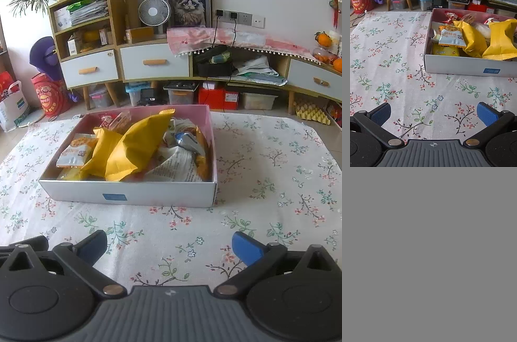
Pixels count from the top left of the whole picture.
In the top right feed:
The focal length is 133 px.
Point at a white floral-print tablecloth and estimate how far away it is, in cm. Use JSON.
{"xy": [377, 63], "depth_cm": 26.8}
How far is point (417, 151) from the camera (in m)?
0.053
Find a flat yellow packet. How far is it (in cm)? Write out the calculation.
Location: (445, 51)
Opposite edges: (431, 48), (459, 51)
Span in pixels = √((459 − 431)² + (51 − 48)²) = 28 px
Physical span ≈ 5.4 cm
Distance from the camera = focal length × physical span ÷ span in pixels = 133 × 5.4 ÷ 28 = 25.7 cm
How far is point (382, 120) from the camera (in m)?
0.110
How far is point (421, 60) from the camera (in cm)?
27.4
